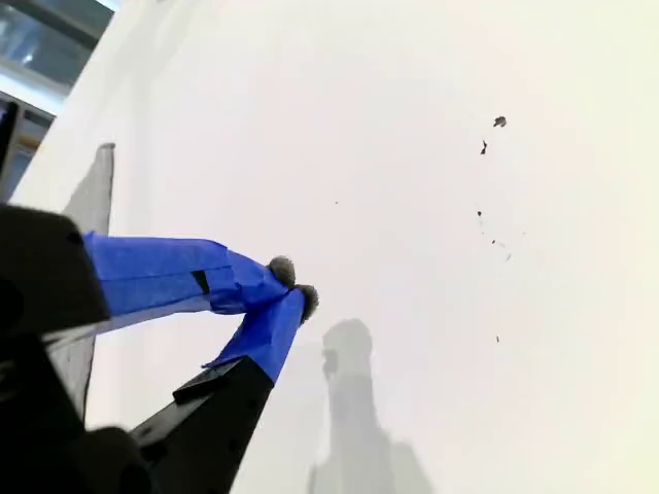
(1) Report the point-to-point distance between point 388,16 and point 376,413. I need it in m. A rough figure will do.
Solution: 0.16
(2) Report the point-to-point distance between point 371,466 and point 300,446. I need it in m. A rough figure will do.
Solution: 0.03
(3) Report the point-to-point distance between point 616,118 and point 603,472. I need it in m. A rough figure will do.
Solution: 0.09
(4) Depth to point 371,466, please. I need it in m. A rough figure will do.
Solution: 0.14
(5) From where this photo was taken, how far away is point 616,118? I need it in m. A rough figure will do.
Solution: 0.12
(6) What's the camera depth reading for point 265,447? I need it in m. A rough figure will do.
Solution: 0.17
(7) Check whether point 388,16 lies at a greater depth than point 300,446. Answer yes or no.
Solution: yes
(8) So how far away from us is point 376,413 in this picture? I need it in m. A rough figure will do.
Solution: 0.15
